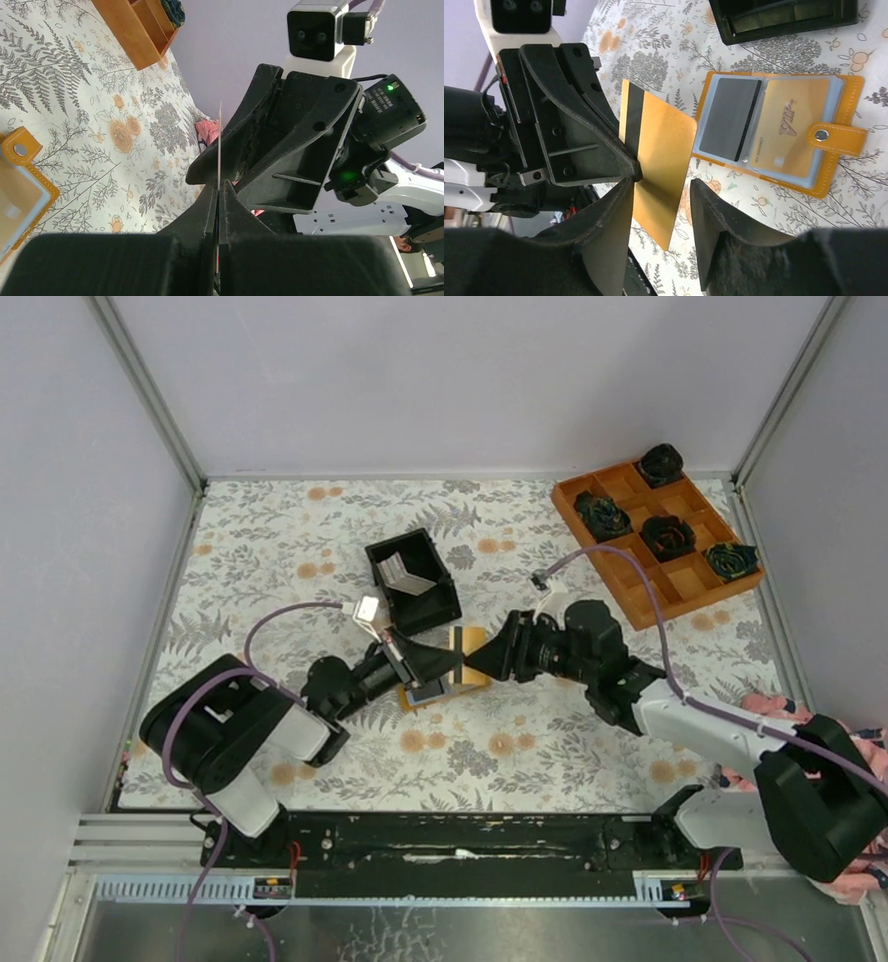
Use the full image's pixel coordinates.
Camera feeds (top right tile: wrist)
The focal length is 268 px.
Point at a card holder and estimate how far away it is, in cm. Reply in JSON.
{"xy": [840, 139], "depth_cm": 20.2}
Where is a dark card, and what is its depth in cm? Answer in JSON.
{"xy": [724, 120], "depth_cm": 28.9}
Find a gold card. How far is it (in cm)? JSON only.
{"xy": [787, 129], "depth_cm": 23.7}
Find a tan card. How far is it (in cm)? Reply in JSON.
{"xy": [661, 148], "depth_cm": 12.9}
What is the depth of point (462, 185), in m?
0.372
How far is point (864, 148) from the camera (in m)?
0.204
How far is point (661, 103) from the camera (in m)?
0.122
